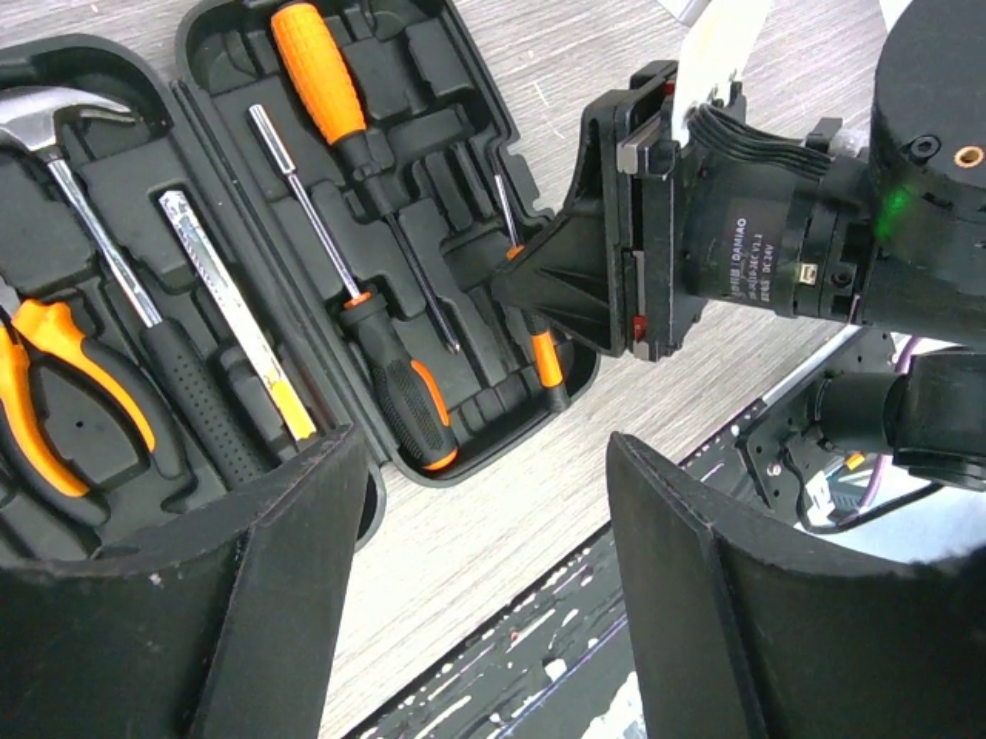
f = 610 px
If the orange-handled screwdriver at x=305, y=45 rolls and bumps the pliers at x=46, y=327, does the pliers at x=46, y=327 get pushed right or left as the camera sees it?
left
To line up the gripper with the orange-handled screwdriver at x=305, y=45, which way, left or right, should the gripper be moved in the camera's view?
left
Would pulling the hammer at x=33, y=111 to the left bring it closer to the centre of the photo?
no
